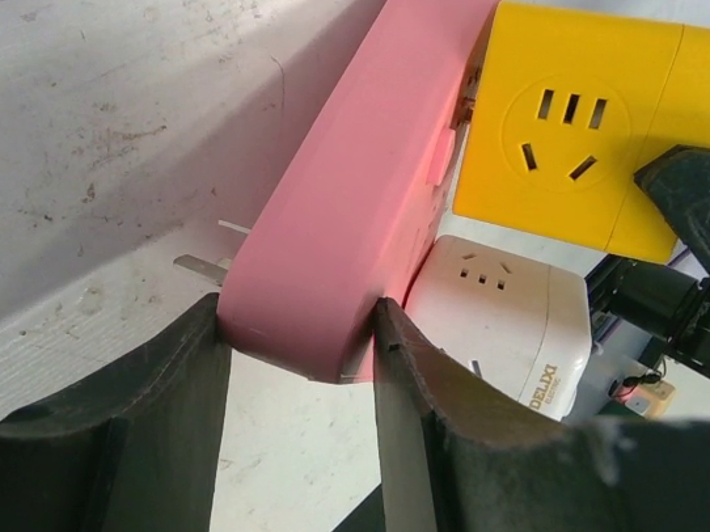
1. If the robot pushed the white adapter sideways toward the pink socket block at column 333, row 252, would it push to the right or left, as seen by the camera?
left
2. Shove the pink socket block at column 333, row 252 away from the white adapter: does it go right or left in this picture?
left
